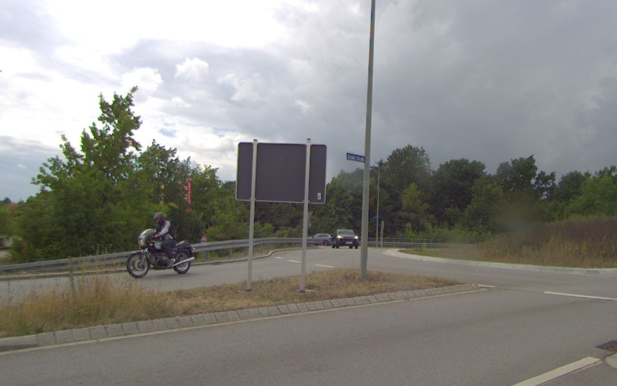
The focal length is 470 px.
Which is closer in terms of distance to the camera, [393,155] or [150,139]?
[150,139]

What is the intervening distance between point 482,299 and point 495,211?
59.1 meters

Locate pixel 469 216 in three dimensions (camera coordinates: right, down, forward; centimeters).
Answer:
(2018, 291, 5892)

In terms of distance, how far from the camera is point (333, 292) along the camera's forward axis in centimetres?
813

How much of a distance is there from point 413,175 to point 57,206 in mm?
59254

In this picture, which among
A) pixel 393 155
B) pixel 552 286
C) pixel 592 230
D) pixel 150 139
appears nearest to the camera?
pixel 552 286

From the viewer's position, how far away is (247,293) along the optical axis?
317 inches

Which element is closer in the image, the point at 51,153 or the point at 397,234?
the point at 51,153

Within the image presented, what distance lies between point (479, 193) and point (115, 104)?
44966 mm

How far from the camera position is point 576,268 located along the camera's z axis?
52.1 feet

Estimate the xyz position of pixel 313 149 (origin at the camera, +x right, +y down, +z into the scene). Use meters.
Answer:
(0.10, -0.79, 8.98)

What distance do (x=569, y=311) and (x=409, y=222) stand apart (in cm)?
6064

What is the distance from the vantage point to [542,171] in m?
73.2

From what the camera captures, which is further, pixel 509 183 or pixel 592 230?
pixel 509 183

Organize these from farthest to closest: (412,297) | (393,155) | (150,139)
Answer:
(393,155), (150,139), (412,297)

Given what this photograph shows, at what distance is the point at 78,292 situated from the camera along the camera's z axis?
6.24 meters

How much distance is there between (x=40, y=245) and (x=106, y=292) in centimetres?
1923

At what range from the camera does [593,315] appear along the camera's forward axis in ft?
23.7

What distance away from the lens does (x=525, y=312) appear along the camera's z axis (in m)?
7.39

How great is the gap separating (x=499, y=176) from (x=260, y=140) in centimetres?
7315

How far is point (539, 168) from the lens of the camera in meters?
74.4

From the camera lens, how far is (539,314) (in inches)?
286

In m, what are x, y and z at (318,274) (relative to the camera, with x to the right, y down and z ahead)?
(0.23, 1.84, 10.88)
